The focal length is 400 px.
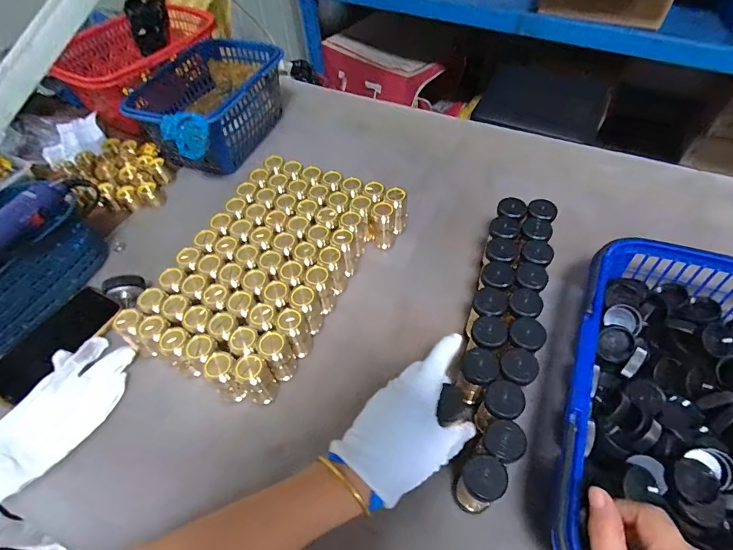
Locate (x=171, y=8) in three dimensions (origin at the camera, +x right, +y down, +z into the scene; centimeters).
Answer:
(-39.7, -54.0, 84.2)

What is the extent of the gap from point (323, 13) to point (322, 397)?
1382mm

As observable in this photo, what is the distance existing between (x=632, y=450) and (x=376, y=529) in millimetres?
236

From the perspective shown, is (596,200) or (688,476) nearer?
(688,476)

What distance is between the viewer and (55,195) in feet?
1.690

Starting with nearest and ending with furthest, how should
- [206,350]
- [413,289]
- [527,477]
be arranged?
[527,477], [206,350], [413,289]

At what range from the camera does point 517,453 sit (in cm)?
32.5

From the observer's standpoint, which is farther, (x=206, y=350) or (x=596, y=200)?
(x=596, y=200)

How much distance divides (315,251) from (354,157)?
0.240 metres

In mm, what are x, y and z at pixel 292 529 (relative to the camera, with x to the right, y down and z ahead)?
(-54, 189, 293)

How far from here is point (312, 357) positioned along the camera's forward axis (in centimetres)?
46.5

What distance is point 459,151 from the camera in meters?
0.638

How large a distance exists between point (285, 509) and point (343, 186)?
0.395 m

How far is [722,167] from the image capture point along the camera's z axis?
1.365 meters

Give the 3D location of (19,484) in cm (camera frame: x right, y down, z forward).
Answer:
(-33.6, 20.3, 39.0)

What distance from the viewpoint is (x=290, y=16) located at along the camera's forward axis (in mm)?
1417

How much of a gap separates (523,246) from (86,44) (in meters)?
0.835

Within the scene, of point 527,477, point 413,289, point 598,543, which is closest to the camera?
point 598,543

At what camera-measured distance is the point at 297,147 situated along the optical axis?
693 mm

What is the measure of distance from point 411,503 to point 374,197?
1.189 feet

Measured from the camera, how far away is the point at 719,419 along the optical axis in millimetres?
375

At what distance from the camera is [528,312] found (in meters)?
0.406

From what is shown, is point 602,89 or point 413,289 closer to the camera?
point 413,289
